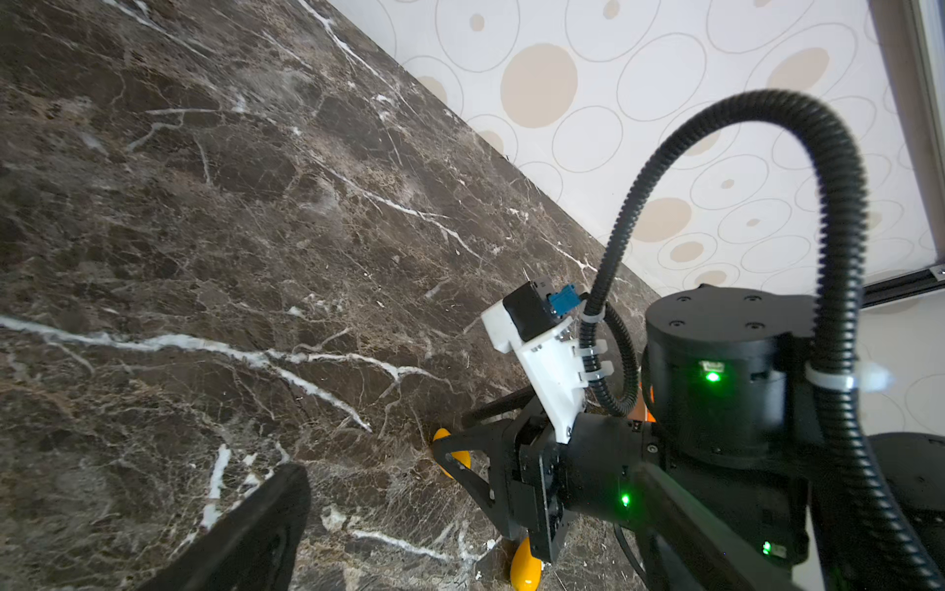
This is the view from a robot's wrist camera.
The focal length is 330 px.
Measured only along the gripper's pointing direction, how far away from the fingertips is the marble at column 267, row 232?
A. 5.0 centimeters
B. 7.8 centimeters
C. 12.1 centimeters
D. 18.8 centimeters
D
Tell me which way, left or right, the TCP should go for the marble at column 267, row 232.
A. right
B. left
B
